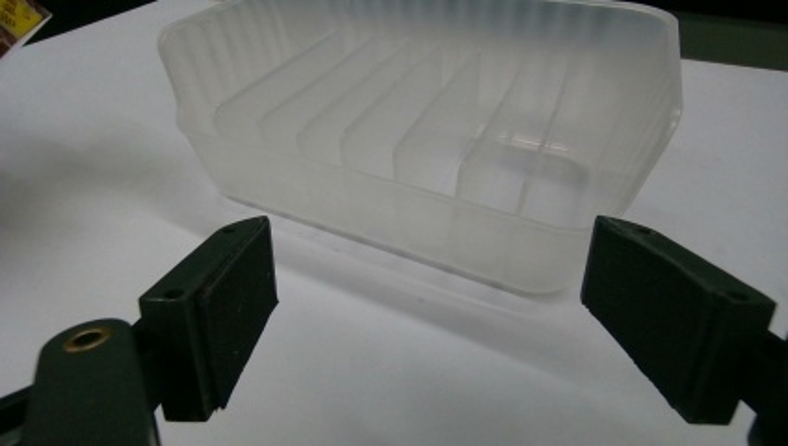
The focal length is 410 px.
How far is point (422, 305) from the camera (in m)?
0.190
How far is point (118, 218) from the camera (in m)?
0.240
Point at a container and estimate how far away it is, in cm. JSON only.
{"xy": [435, 125], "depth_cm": 22.1}
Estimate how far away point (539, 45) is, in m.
0.236
